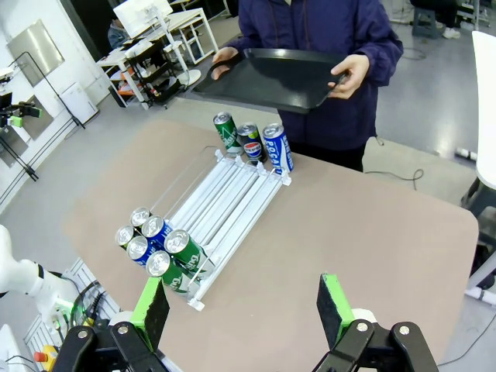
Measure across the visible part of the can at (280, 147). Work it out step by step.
Physical size ≈ 5.3 cm
Opposite edges: (267, 151), (288, 145)
Size in the image = √((288 − 267)² + (151 − 145)²) = 22 px
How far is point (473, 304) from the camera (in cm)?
89.6
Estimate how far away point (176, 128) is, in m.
1.115
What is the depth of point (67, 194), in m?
2.465
